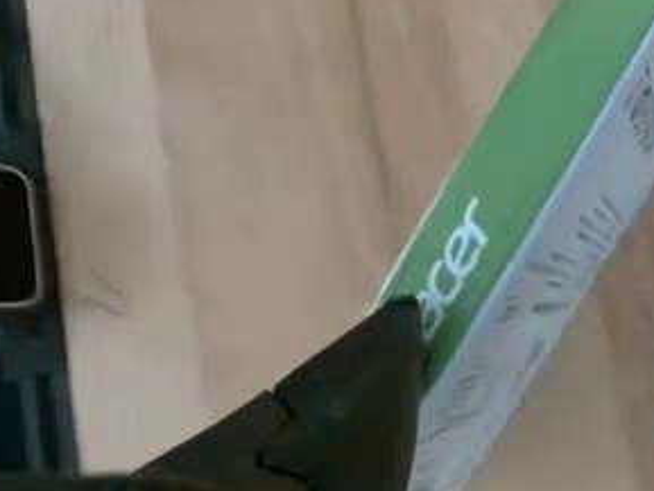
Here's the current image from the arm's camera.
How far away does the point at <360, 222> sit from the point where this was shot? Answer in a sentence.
It's about 18.7 centimeters away.
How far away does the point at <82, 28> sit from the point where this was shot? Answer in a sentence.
It's about 22.0 centimeters away.
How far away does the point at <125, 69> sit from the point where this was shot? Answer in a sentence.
It's about 21.4 centimeters away.
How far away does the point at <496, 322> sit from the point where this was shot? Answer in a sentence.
It's about 11.5 centimeters away.
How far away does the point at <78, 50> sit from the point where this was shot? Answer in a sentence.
It's about 22.0 centimeters away.
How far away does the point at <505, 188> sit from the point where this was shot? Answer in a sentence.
It's about 10.5 centimeters away.
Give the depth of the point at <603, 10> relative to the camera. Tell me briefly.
About 10.1 centimeters.
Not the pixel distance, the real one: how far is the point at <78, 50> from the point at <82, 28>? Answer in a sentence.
It comes to 0.7 centimeters.
